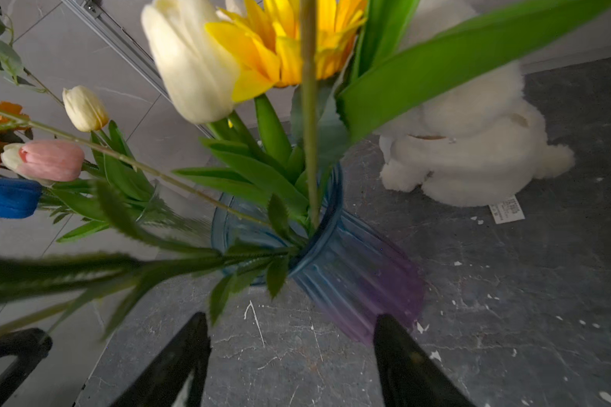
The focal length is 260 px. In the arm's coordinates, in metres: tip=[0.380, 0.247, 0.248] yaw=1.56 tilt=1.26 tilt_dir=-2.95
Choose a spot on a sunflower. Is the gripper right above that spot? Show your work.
Sunflower: at (261, 36)
Spot straight below the gripper: (426, 391)
Gap right in the picture ≈ 0.021 m (as if seen from straight overhead; perspective puts the point's pixel left of the landing spot)
Gap up in the picture ≈ 0.078 m
Picture right, in the arm's axes = (cos(yaw), sin(yaw)) = (cos(1.56), sin(1.56)) = (0.011, 1.000)
Picture up, in the arm's axes = (-sin(yaw), cos(yaw)) = (-1.000, 0.011)
Move = gap right × picture right + gap up × picture up = 0.021 × (0.011, 1.000) + 0.078 × (-1.000, 0.011) = (-0.078, 0.022) m
Goal = tip + move = (0.380, 0.247) + (-0.078, 0.022) = (0.302, 0.269) m
Distance to move = √((-0.078)² + 0.022²) = 0.081 m
Lined up (within 0.02 m)? 0.081 ≥ 0.02, so no
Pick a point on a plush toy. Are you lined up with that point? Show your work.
Plush toy: at (468, 146)
Spot straight below the gripper: (426, 391)
Gap right in the picture ≈ 0.106 m
Gap up in the picture ≈ 0.152 m
Picture right, in the arm's axes = (cos(yaw), sin(yaw)) = (cos(1.56), sin(1.56)) = (0.011, 1.000)
Picture up, in the arm's axes = (-sin(yaw), cos(yaw)) = (-1.000, 0.011)
Move = gap right × picture right + gap up × picture up = 0.106 × (0.011, 1.000) + 0.152 × (-1.000, 0.011) = (-0.151, 0.108) m
Goal = tip + move = (0.380, 0.247) + (-0.151, 0.108) = (0.229, 0.355) m
Distance to move = √((-0.151)² + 0.108²) = 0.186 m
Lined up (within 0.02 m)? 0.186 ≥ 0.02, so no
